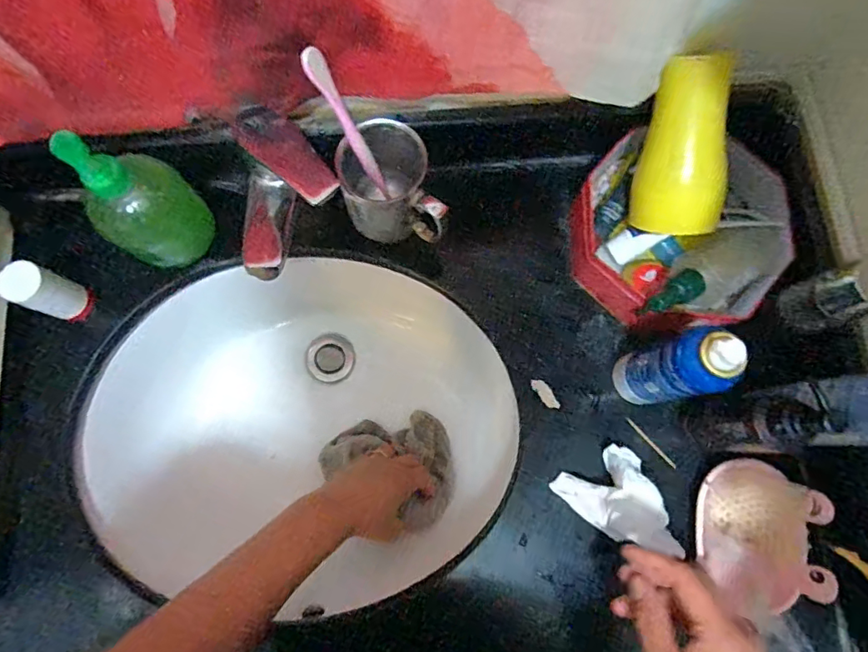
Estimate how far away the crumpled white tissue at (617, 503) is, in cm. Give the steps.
Endpoints: (549, 484), (683, 558)
True span ≈ 13.9 cm
Apparent span = √((683 - 549)² + (558 - 484)²) = 153 px
Focal length ≈ 530 px
Depth = focal length · true span / apparent span = 530 · 13.9 / 153 = 48.2 cm
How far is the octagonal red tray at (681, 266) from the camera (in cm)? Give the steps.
Endpoints: (567, 223), (791, 223)
True span ≈ 21.8 cm
Apparent span = 791 - 567 = 224 px
Depth = focal length · true span / apparent span = 530 · 21.8 / 224 = 51.6 cm
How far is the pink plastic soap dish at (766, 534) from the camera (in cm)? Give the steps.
Endpoints: (761, 461), (761, 631)
True span ≈ 15.2 cm
Apparent span = 631 - 461 = 170 px
Depth = focal length · true span / apparent span = 530 · 15.2 / 170 = 47.4 cm
